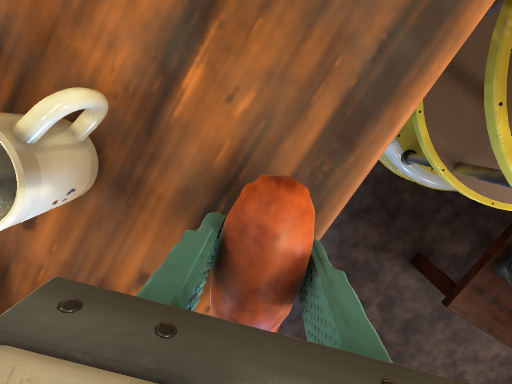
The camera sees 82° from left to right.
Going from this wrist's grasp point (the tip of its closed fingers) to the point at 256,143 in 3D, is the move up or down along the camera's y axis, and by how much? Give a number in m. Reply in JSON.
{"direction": "up", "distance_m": 0.065}

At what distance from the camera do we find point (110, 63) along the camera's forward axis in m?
0.193

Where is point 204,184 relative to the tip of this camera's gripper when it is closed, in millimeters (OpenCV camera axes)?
(-39, -37, 26)

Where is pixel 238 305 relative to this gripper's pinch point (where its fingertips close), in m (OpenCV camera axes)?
(-0.011, 0.021, -0.047)

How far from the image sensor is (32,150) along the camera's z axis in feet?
0.482

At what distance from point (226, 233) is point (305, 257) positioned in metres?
0.039

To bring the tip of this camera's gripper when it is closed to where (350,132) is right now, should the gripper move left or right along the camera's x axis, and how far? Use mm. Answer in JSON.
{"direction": "right", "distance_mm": 61}

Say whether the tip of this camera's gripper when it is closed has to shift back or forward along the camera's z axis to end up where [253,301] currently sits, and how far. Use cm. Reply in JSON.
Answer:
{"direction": "back", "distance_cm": 5.0}

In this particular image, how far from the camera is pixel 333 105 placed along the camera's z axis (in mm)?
194

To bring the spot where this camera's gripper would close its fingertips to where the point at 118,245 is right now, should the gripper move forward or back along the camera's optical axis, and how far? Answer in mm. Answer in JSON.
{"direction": "forward", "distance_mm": 39}

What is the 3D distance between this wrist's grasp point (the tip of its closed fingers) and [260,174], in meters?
0.050

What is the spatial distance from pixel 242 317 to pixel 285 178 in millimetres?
68

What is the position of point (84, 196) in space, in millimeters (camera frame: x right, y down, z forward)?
(-125, 3, 214)

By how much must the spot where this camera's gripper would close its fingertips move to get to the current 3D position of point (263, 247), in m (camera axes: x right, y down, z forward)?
(0.000, -0.008, -0.054)

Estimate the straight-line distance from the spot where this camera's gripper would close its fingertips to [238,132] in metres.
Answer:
0.076

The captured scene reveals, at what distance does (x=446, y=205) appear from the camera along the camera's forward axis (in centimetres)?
113.8

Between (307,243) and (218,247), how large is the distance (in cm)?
4.5

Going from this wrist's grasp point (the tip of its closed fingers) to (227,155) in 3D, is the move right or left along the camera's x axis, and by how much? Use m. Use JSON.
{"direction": "left", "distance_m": 0.023}

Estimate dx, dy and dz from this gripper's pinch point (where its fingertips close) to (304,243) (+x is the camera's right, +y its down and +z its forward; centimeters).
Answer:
(2.0, -0.8, -4.7)

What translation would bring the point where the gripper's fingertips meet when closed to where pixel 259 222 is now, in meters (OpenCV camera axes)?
(-0.001, -0.018, -0.052)
